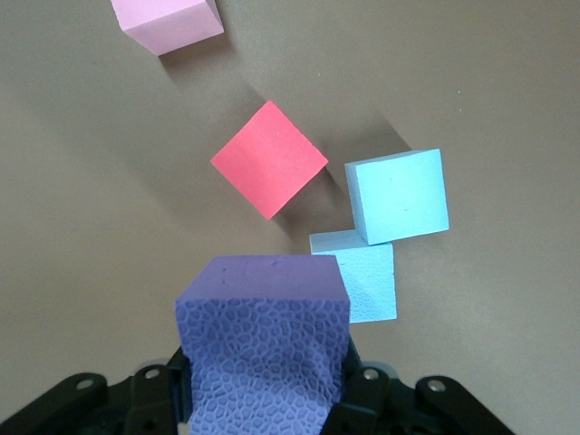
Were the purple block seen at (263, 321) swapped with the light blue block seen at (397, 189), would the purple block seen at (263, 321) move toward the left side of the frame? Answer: no
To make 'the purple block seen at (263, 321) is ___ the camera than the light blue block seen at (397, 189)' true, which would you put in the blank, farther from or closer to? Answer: closer to
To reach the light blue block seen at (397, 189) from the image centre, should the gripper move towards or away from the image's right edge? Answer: towards
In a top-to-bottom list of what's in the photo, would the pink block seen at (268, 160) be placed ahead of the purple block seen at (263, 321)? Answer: yes
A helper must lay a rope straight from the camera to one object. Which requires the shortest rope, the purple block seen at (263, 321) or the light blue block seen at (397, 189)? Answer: the purple block
